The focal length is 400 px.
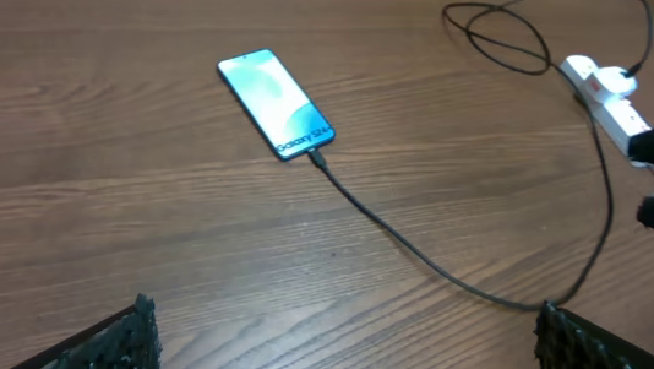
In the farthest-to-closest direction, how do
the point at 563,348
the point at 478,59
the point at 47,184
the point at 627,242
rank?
1. the point at 478,59
2. the point at 627,242
3. the point at 47,184
4. the point at 563,348

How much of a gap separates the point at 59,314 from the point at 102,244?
6.1cm

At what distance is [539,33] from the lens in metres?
0.69

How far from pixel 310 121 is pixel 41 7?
0.34 m

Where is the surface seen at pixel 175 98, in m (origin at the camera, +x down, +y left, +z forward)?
(-0.095, 0.167, 0.451)

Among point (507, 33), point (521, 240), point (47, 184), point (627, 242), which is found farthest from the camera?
point (507, 33)

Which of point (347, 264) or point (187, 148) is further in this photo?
point (187, 148)

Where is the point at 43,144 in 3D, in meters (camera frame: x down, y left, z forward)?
(-0.039, 0.270, 0.392)

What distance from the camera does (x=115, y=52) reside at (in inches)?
18.50

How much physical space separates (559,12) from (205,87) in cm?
69.5

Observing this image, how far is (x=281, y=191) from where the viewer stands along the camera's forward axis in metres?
0.41

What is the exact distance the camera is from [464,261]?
415mm

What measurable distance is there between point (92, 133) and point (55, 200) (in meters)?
0.08

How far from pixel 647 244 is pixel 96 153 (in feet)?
2.12

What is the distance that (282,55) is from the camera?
52.3 centimetres

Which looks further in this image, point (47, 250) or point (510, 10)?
point (510, 10)

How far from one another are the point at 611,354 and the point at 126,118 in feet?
1.49

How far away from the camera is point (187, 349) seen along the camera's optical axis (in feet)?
1.06

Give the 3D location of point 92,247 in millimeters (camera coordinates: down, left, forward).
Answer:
(53, 201, 351)

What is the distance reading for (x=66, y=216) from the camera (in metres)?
0.36

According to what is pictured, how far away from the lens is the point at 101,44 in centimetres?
47.1

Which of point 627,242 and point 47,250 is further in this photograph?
point 627,242

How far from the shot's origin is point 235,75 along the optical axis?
1.567ft
